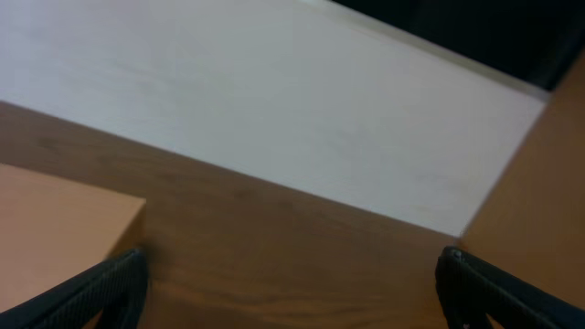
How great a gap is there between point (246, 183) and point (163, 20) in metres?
0.34

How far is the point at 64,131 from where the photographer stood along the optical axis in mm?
536

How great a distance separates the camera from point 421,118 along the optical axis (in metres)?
0.62

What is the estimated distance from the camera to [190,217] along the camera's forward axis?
0.44 metres

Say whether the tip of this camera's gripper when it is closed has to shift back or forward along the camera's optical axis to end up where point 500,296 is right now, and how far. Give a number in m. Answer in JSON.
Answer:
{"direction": "back", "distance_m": 0.027}

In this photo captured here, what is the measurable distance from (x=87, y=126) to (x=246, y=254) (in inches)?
16.90

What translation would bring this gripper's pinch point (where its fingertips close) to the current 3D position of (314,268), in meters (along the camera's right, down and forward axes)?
(0.037, 0.120, 0.341)

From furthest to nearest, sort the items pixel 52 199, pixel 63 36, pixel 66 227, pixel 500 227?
pixel 500 227, pixel 63 36, pixel 52 199, pixel 66 227

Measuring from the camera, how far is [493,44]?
0.61 metres

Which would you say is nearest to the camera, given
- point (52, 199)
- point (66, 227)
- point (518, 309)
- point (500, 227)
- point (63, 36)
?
point (518, 309)

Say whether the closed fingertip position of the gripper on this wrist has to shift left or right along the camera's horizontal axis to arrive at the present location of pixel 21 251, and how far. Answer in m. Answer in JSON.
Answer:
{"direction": "left", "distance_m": 0.172}

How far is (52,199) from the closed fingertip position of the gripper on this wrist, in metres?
0.24

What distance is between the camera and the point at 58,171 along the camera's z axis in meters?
0.43

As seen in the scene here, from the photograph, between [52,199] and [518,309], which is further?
[52,199]

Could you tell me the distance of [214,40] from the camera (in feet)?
1.78

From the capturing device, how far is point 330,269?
447mm

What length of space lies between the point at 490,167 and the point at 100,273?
30.59 inches

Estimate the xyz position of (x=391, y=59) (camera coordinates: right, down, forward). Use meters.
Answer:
(0.198, -0.200, 0.574)

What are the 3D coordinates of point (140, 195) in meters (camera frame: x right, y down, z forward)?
(-0.226, 0.048, 0.447)

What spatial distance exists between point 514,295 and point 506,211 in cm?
70.4

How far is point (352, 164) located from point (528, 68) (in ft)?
1.41

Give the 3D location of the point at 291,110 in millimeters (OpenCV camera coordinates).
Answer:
(2, -107, 598)

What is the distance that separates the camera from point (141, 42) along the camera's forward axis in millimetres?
536

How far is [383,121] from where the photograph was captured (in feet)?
2.02

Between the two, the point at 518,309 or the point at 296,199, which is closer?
the point at 518,309

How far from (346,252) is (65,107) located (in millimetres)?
596

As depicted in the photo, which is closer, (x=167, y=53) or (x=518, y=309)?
(x=518, y=309)
